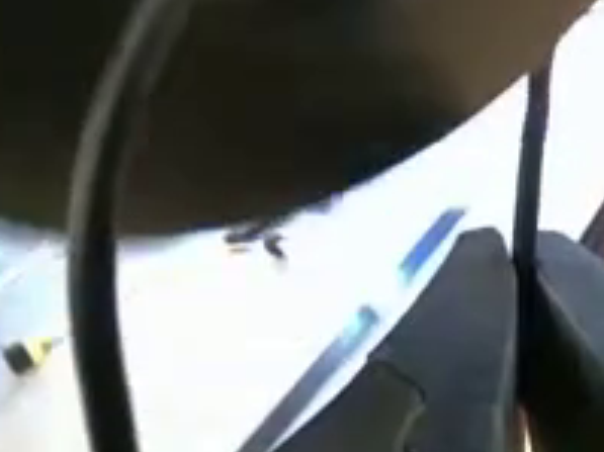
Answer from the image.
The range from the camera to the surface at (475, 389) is 6.9 centimeters.
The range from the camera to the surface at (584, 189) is 56.4 centimeters.
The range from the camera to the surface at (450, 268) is 9.2 centimeters.
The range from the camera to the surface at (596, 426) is 7.0 centimeters.
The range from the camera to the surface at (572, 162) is 59.8 centimeters.
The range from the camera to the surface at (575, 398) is 7.5 centimeters.
